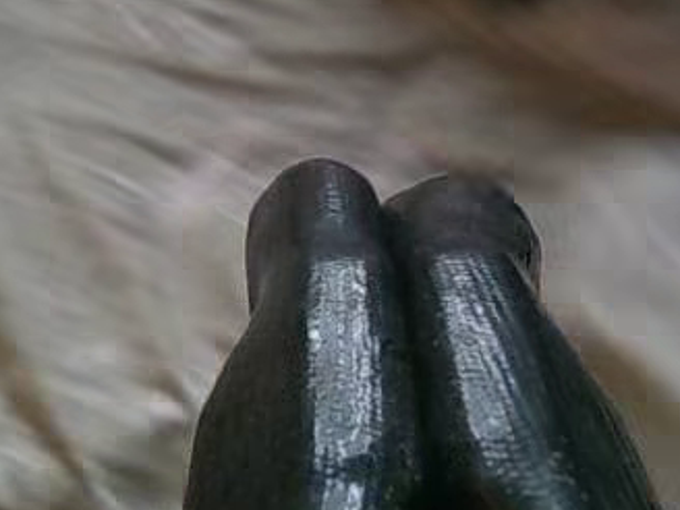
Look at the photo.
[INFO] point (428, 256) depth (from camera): 7.4 centimetres
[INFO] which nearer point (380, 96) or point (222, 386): Point (222, 386)
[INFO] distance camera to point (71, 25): 58.0 centimetres
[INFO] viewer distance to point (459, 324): 6.6 centimetres
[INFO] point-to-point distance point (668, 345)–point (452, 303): 35.6 centimetres
